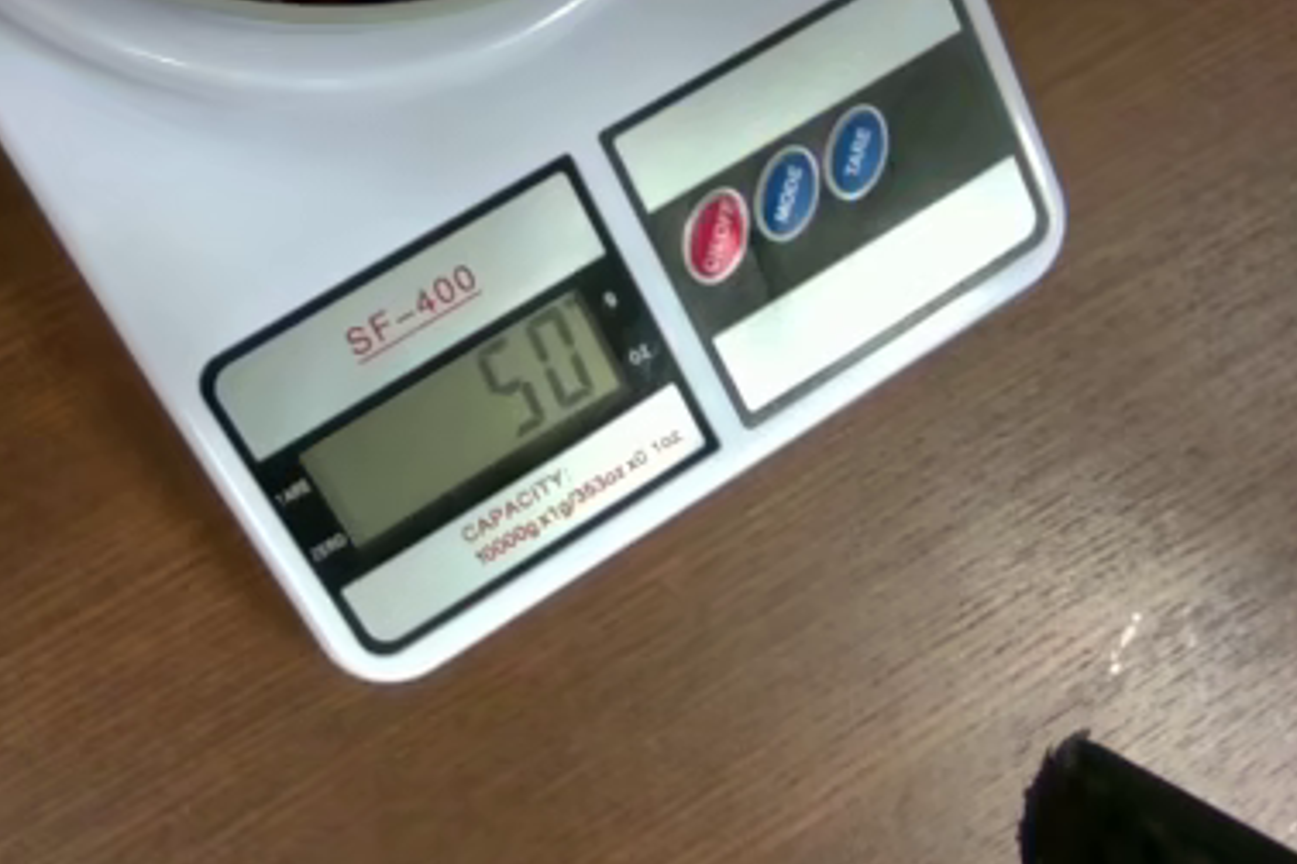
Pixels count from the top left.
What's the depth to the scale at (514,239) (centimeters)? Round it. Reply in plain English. From the lens, the scale at (514,239) is about 18 cm away.
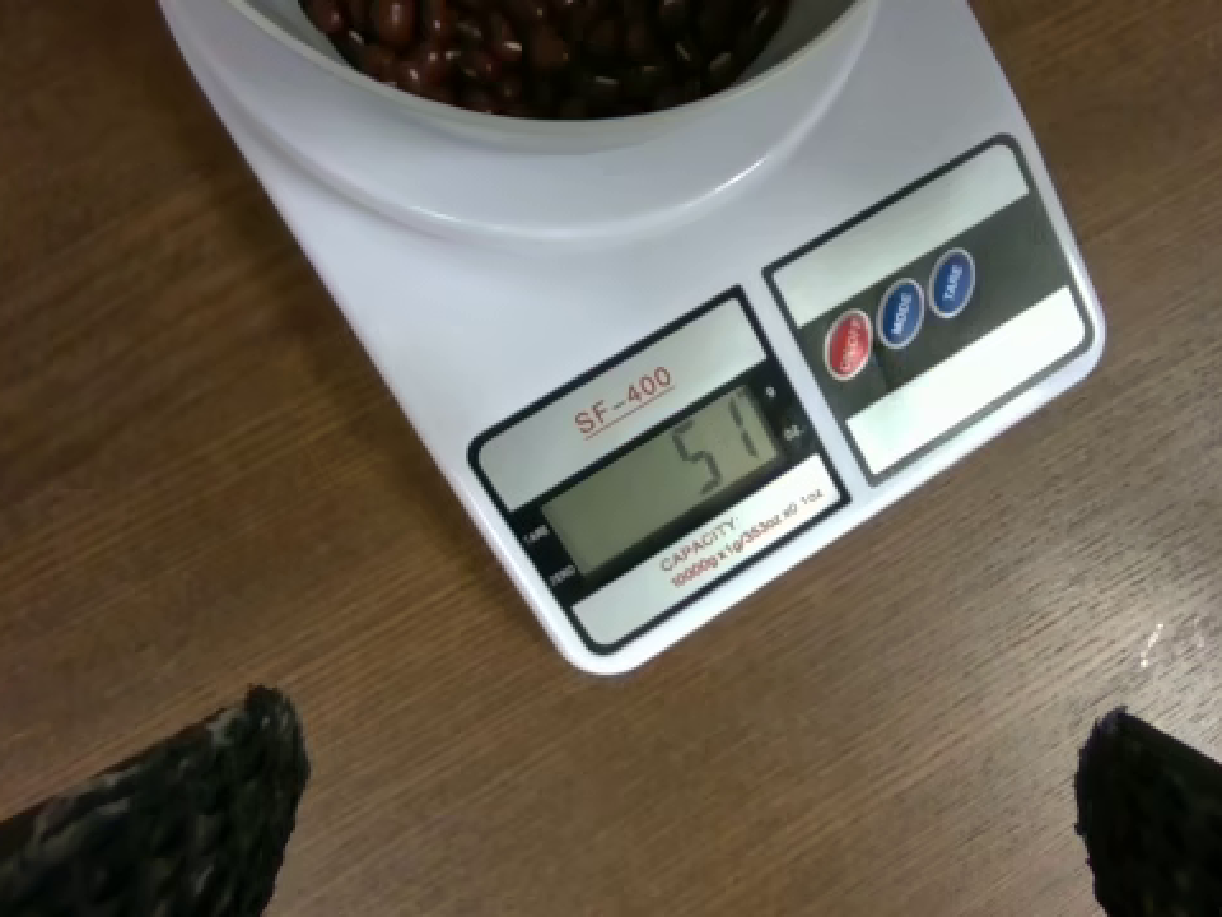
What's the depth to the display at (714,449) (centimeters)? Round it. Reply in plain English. From the lens, the display at (714,449) is about 18 cm away.
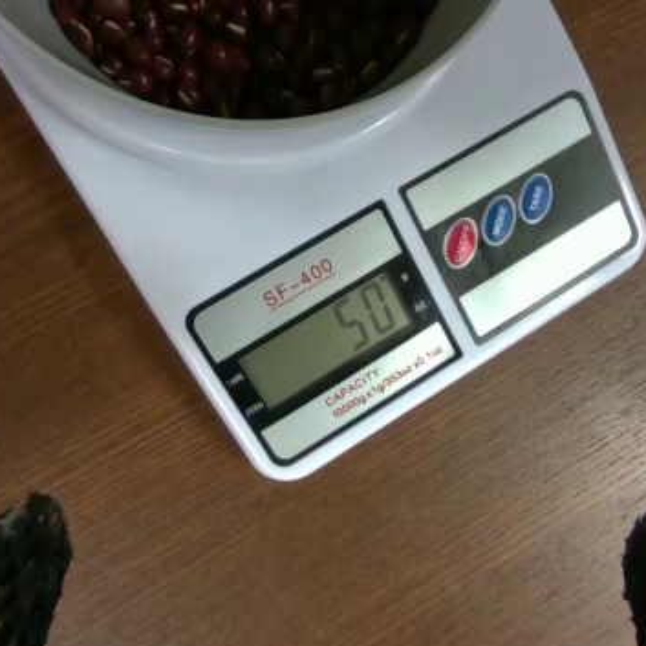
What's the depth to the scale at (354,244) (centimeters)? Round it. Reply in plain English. From the lens, the scale at (354,244) is about 18 cm away.
